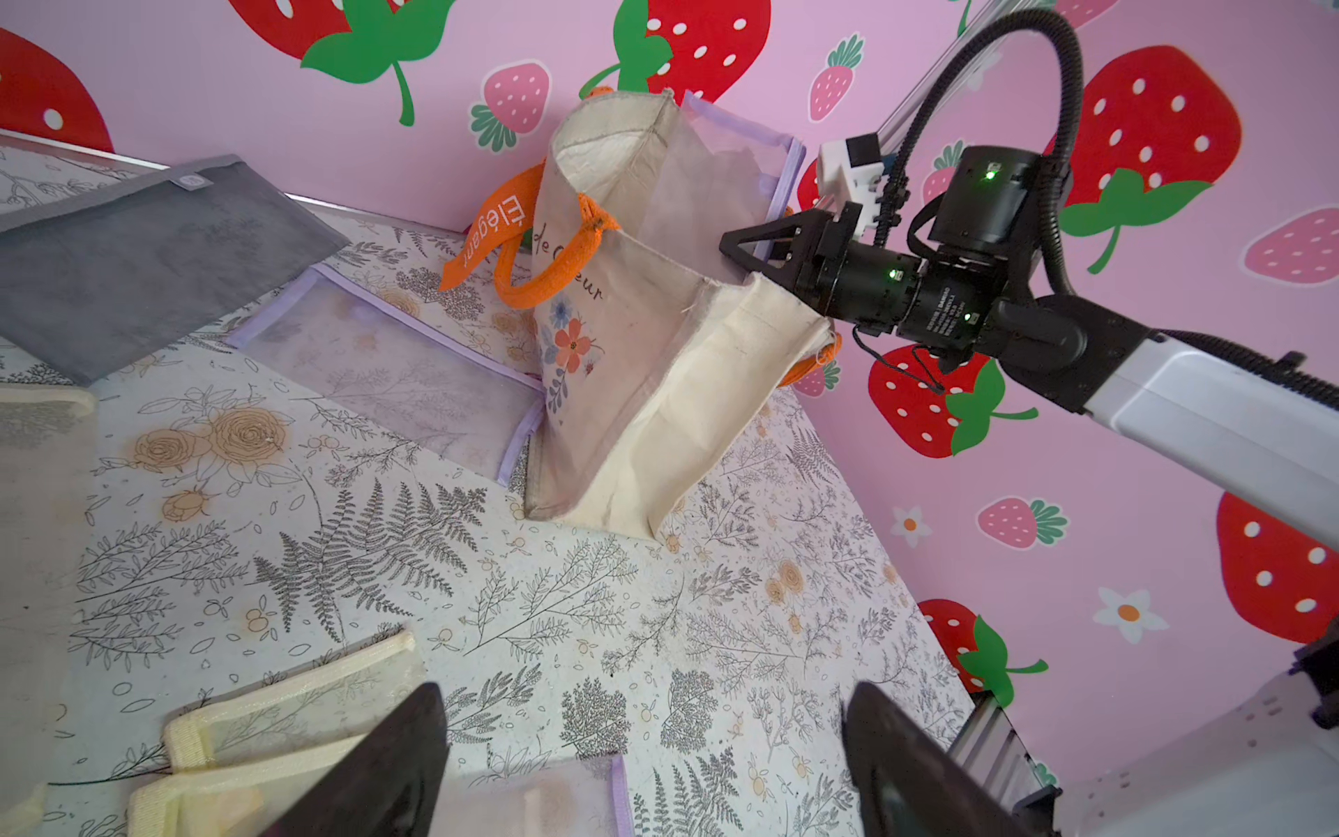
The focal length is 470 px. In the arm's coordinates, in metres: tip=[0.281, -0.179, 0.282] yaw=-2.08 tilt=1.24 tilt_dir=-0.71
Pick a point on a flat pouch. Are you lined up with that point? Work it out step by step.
Flat pouch: pixel (405, 378)
Going straight down, the gripper lands at: (410, 812)
Offset right in the image ≈ -0.097 m
Offset up in the image ≈ 0.285 m
Image right, in the arm's axes = (cos(yaw), sin(yaw)) = (cos(-2.08), sin(-2.08)) = (-0.487, -0.873)
Image up, in the arm's axes = (-sin(yaw), cos(yaw)) = (0.873, -0.487)
Move = offset right * image right + offset up * image up = -0.097 * (-0.487, -0.873) + 0.285 * (0.873, -0.487) = (0.296, -0.054) m
Goal = tip + move = (0.281, -0.179) + (0.296, -0.054) = (0.577, -0.233) m
Distance to move = sqrt(0.296^2 + (-0.054)^2) = 0.301 m
Lined up (within 0.02 m)? 0.301 >= 0.02, so no
